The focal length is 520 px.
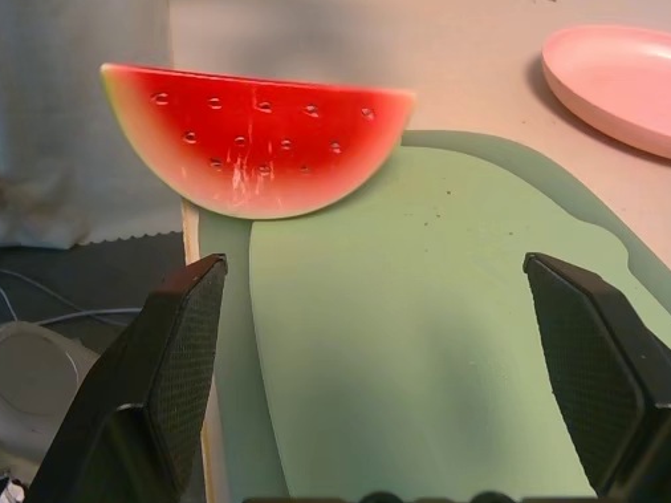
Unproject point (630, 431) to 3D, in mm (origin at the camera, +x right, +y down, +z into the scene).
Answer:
(47, 29, 83)

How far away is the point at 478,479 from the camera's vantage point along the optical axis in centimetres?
18.2

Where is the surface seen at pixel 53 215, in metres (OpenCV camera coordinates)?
(-0.663, -0.084, 1.217)

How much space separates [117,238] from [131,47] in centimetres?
49.6

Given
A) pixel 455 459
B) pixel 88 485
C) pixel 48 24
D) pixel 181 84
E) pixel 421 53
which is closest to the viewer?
pixel 88 485

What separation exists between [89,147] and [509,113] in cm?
101.8

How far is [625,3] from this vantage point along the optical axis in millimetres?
558

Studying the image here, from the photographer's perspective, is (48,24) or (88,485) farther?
(48,24)

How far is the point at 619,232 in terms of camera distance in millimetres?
284

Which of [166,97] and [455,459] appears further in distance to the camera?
[166,97]

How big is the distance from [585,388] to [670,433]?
22mm

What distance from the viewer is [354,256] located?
25.4 centimetres

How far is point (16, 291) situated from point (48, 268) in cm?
8.4

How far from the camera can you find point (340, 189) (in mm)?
260

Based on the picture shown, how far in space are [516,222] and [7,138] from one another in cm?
112.3

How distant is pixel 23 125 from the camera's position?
105.5cm

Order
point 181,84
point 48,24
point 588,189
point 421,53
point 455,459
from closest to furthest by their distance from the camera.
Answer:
point 455,459 < point 181,84 < point 588,189 < point 421,53 < point 48,24

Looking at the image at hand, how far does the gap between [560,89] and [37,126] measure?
1.05 meters

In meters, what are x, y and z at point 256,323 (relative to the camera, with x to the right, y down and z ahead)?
(-0.033, 0.030, 0.220)

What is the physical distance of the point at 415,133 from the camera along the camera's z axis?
34.1 centimetres

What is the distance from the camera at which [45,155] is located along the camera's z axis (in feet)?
3.65

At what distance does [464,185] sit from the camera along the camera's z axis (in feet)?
0.99

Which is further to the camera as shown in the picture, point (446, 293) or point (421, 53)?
point (421, 53)
